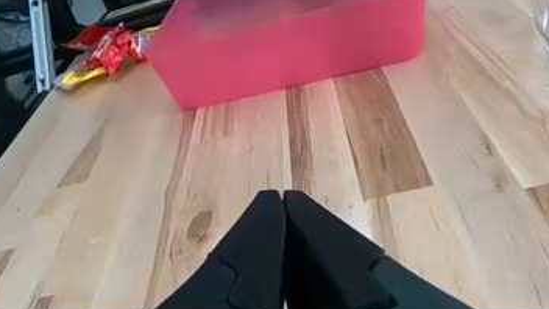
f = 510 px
- What is the depth value of the spot at column 460, row 134 (centimetres)? Reply in plain English.
- In camera coordinates, the spot at column 460, row 134 has a depth of 35.0 centimeters.
- What is the depth value of the spot at column 122, row 236 (centimetres)? Reply in plain English.
- In camera coordinates, the spot at column 122, row 236 has a depth of 36.1 centimeters.
- What is the depth value of the spot at column 443, row 255 (centimetres)? Reply in plain English.
- In camera coordinates, the spot at column 443, row 255 has a depth of 27.6 centimeters.
- What is the depth value of the spot at column 74, row 170 (centimetres)? Reply in plain English.
- In camera coordinates, the spot at column 74, row 170 has a depth of 45.7 centimeters.
- What is the depth value of the spot at column 445, row 225 (centimetres)? Reply in plain English.
- In camera coordinates, the spot at column 445, row 225 has a depth of 29.1 centimeters.
- What is the depth value of the spot at column 406, row 214 (centimetres)? Reply in plain English.
- In camera coordinates, the spot at column 406, row 214 has a depth of 30.6 centimeters.
